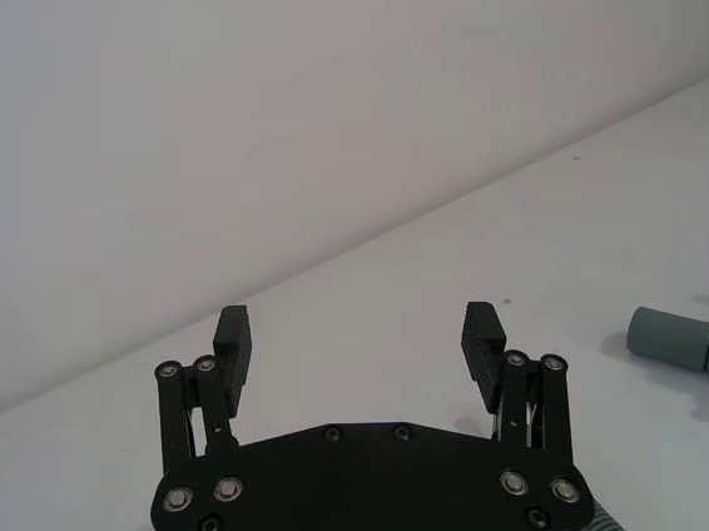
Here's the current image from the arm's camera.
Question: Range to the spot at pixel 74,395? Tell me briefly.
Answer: Along the camera's viewing axis, the spot at pixel 74,395 is 309 mm out.

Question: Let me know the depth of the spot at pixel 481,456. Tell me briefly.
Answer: The depth of the spot at pixel 481,456 is 111 mm.

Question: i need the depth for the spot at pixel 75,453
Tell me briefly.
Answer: The z-distance from the camera to the spot at pixel 75,453 is 270 mm.

